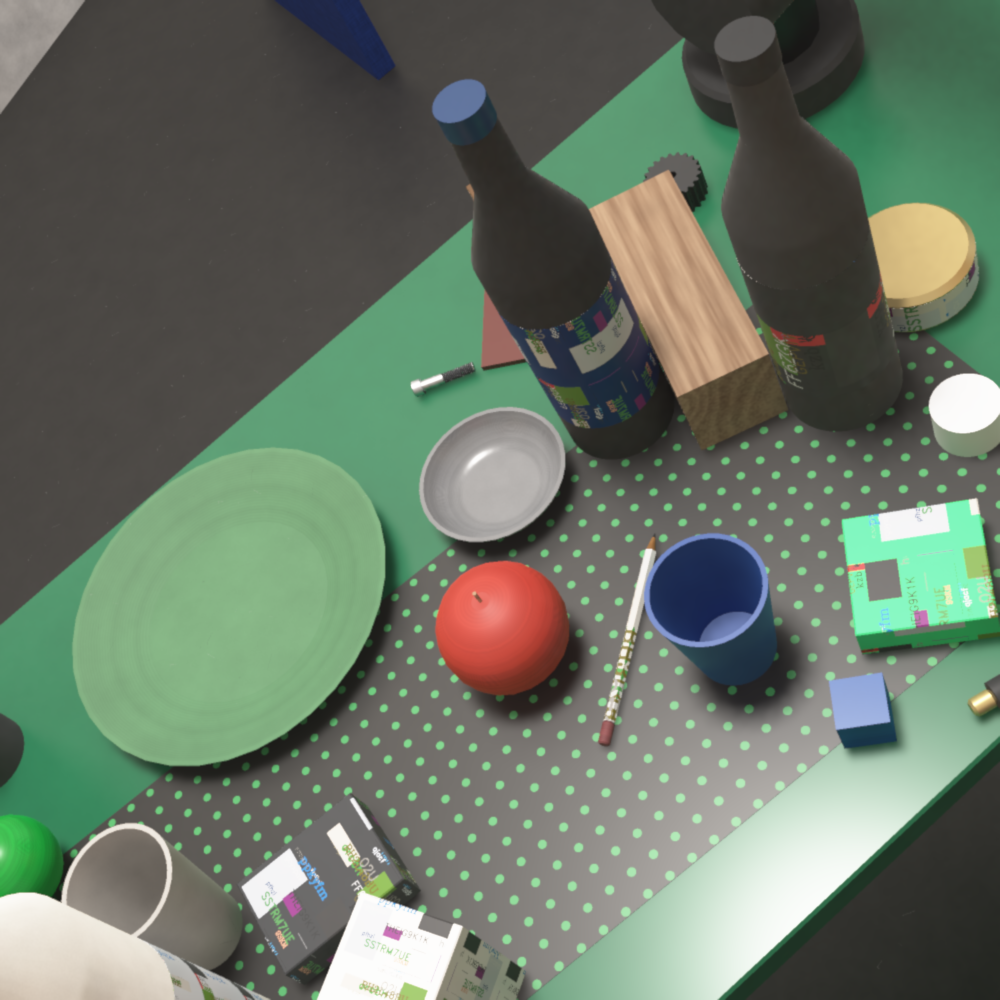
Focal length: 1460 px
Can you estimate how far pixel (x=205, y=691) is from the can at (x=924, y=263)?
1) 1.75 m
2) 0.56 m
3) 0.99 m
2

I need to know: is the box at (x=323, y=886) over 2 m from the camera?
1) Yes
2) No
2

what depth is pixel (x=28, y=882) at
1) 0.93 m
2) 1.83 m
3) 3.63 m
1

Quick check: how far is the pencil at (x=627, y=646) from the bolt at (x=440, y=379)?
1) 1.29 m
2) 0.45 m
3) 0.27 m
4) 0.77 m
3

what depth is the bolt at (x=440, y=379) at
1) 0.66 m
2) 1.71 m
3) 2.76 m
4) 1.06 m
4

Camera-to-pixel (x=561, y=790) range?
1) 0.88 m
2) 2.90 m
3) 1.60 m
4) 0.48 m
1

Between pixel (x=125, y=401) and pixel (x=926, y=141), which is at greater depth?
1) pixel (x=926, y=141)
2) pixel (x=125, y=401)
2

